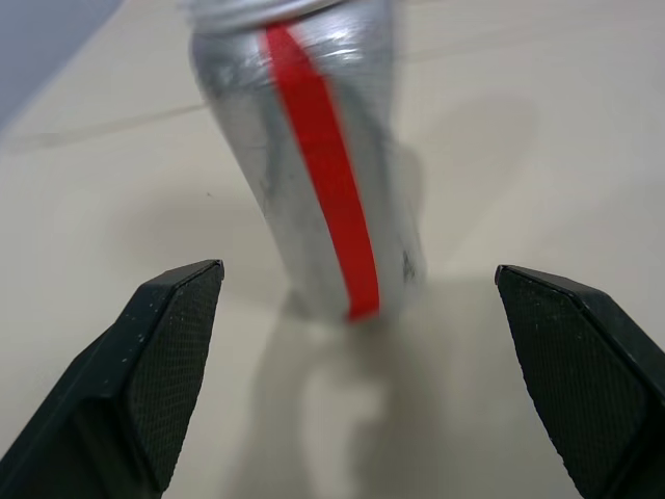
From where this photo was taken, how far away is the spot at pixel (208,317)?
approximately 9.0 cm

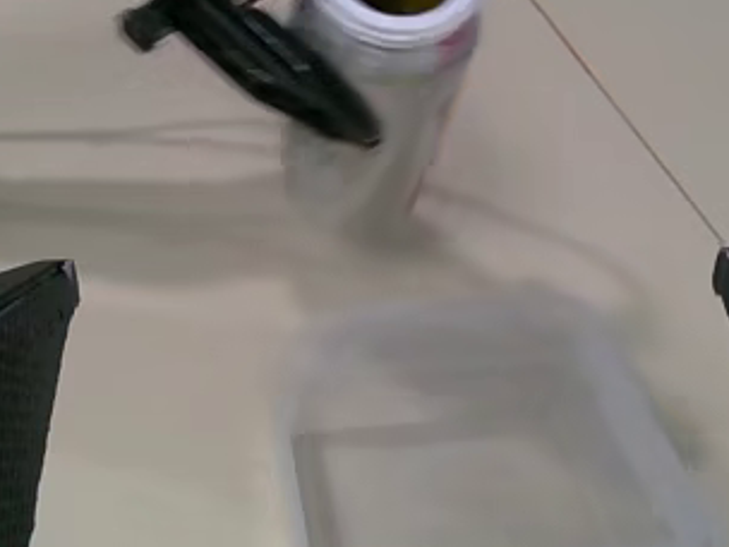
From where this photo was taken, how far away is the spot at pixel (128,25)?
approximately 29.3 cm

